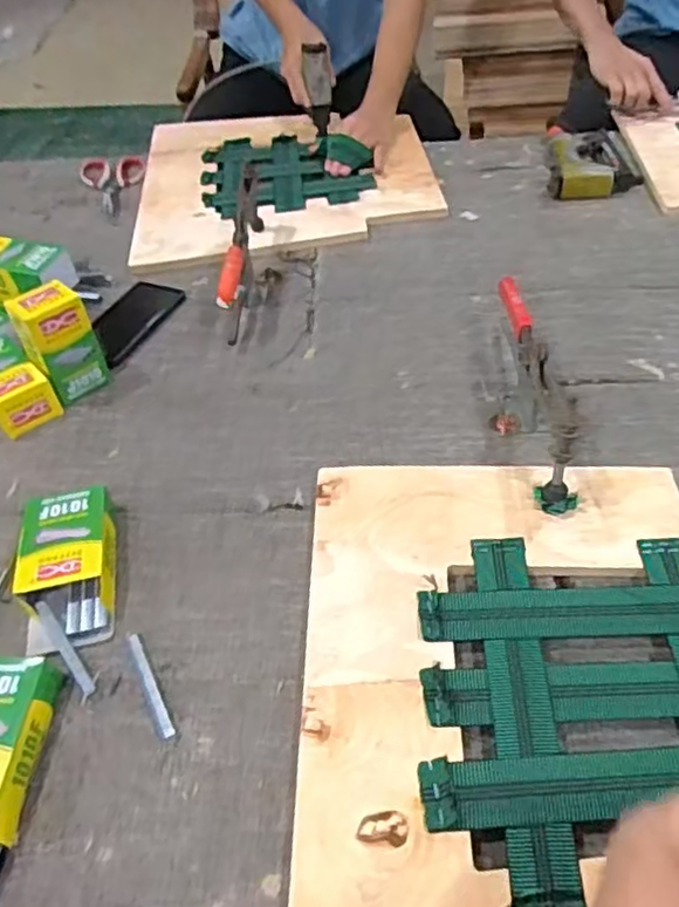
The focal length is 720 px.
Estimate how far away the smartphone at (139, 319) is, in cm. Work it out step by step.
Edges: (107, 365), (183, 290)
Actual span parallel to the image plane ≈ 14.0 cm
Span in pixels = √((183 − 107)² + (365 − 290)²) = 107 px
Depth = focal length × actual span ÷ span in pixels = 720 × 14.0 ÷ 107 = 94.2 cm
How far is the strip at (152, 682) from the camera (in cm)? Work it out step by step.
Edges: (130, 634), (169, 740)
Actual span parallel to the image plane ≈ 9.1 cm
Span in pixels = √((169 − 130)² + (740 − 634)²) = 113 px
Depth = focal length × actual span ÷ span in pixels = 720 × 9.1 ÷ 113 = 58.0 cm
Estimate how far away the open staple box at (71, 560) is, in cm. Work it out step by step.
Edges: (51, 495), (51, 653)
Actual span parallel to the image plane ≈ 14.2 cm
Span in pixels = 653 − 495 = 158 px
Depth = focal length × actual span ÷ span in pixels = 720 × 14.2 ÷ 158 = 64.7 cm
